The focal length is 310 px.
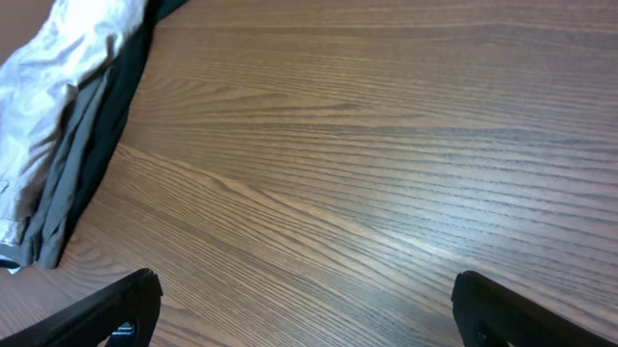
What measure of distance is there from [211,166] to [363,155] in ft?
0.662

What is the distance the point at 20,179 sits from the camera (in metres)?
0.476

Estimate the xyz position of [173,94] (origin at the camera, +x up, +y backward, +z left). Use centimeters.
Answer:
(11.8, -47.8, 20.3)

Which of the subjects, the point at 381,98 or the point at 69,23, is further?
the point at 69,23

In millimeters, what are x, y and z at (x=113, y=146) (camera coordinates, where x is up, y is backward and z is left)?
(41, -502, 311)

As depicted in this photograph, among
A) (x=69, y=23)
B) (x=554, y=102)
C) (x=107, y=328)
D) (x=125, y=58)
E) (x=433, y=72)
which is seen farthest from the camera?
(x=69, y=23)

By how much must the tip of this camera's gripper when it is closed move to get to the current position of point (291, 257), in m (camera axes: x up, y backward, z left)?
(-0.056, -0.238, 0.016)

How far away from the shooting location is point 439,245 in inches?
10.88

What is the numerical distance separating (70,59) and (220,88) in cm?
28.1

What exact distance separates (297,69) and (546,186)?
0.929 ft

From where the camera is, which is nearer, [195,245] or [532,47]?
[532,47]

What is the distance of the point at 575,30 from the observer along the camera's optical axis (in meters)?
0.271

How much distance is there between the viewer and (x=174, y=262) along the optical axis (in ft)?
1.307

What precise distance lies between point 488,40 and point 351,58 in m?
0.138

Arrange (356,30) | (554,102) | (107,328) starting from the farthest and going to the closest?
(356,30), (554,102), (107,328)

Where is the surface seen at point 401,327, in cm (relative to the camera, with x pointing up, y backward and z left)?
(-13.7, -27.3, -8.3)

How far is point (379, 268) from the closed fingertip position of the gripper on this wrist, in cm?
21.7

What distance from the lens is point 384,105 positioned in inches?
12.96

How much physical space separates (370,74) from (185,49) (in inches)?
12.21

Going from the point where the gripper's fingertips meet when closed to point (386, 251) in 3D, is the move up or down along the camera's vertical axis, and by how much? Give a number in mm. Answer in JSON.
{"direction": "down", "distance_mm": 40}

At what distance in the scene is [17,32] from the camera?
0.721 m

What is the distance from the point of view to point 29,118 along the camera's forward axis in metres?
0.473

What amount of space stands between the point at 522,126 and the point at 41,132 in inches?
24.45

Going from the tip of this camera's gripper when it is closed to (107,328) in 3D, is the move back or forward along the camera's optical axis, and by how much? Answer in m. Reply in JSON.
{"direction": "back", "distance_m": 0.024}

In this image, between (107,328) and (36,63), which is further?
(36,63)

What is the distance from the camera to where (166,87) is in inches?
19.25

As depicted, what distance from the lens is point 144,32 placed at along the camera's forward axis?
0.518m
